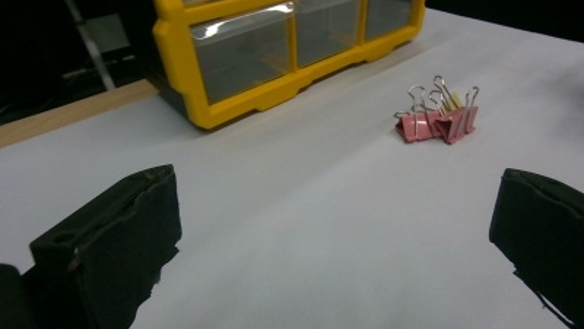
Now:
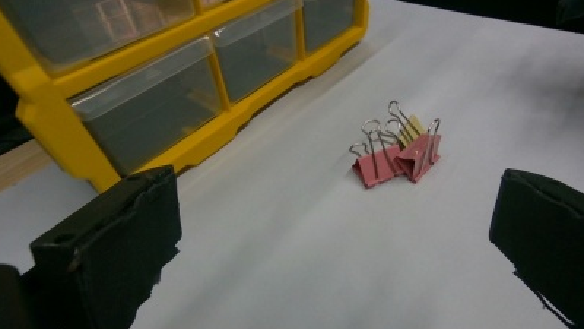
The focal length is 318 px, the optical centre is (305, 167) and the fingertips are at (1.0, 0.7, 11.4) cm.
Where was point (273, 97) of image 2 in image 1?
[332, 70]
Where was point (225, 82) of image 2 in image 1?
[297, 46]
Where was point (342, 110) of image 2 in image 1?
[390, 87]
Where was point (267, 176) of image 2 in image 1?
[321, 125]
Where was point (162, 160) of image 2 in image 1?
[235, 100]
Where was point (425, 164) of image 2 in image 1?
[460, 131]
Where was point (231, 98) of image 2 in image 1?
[298, 63]
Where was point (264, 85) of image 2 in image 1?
[327, 58]
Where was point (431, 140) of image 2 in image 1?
[468, 109]
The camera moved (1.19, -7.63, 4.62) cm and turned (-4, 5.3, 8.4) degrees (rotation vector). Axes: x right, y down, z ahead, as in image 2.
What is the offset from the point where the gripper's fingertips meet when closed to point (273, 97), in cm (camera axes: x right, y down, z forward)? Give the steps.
In image 1: (332, 70)
Lens distortion: small
Without the rotation = (332, 70) rotated by (4, -5.3, -8.4) degrees = (286, 45)
Parallax in y = 45 - 97 = -52 px
Pixels from centre = 45 - 167 = -122 px
Depth = (focal length · move down - pixels from centre · move ahead) / parallax = (318 · (-7.63) - (-122) · 4.62) / (-52) = (-2426.34 - (-563.64)) / (-52) = -1862.7 / (-52) = 35.8 cm
Right of the camera = (x - centre x) · depth / focal length = (273 - 305) · 35.8 / 318 = -3.6 cm
Down from the camera = (y - centre y) · depth / focal length = (97 - 167) · 35.8 / 318 = -7.9 cm
Offset = (right, down, depth) - fingertips = (-3.6, -7.9, 35.8) - (1.0, 0.7, 11.4) = (-4.6, -8.6, 24.4) cm
Between the fingers? no
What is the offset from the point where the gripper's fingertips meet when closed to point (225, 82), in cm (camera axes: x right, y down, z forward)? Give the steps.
In image 1: (297, 46)
Lens distortion: small
Without the rotation = (297, 46) rotated by (4, -5.3, -8.4) degrees = (247, 23)
Parallax in y = 23 - 82 = -59 px
Pixels from centre = 23 - 167 = -144 px
Depth = (focal length · move down - pixels from centre · move ahead) / parallax = (318 · (-7.63) - (-144) · 4.62) / (-59) = (-2426.34 - (-665.28)) / (-59) = -1761.06 / (-59) = 29.8 cm
Right of the camera = (x - centre x) · depth / focal length = (225 - 305) · 29.8 / 318 = -7.5 cm
Down from the camera = (y - centre y) · depth / focal length = (82 - 167) · 29.8 / 318 = -8.0 cm
Offset = (right, down, depth) - fingertips = (-7.5, -8.0, 29.8) - (1.0, 0.7, 11.4) = (-8.5, -8.7, 18.4) cm
Between the fingers? no
